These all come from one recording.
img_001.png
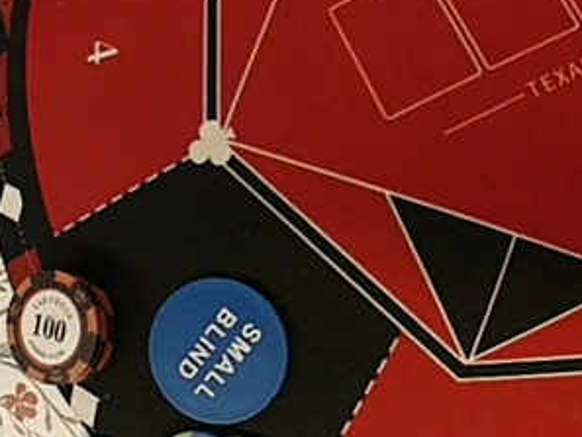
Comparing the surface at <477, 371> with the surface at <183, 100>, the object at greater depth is the surface at <183, 100>.
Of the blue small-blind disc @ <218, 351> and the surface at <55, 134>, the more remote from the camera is the surface at <55, 134>.
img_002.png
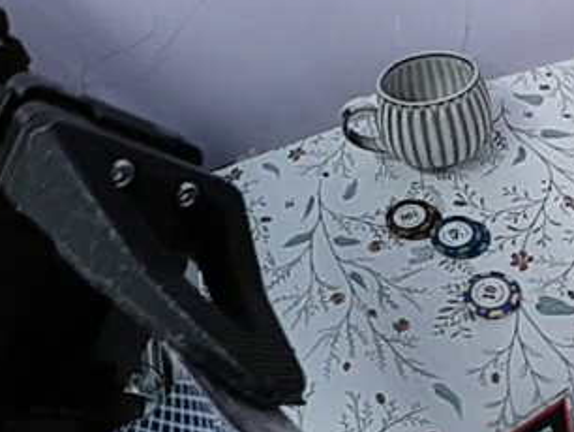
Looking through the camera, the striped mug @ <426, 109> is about 0.497 m away.
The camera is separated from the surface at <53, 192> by 0.130 m.
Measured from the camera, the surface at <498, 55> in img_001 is 0.205 m away.
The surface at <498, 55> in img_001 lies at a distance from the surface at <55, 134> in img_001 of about 0.164 m.
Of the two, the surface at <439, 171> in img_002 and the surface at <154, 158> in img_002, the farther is the surface at <439, 171> in img_002.
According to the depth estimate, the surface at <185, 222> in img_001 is 0.227 m from the camera.
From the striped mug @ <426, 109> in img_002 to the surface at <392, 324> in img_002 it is 0.172 m.
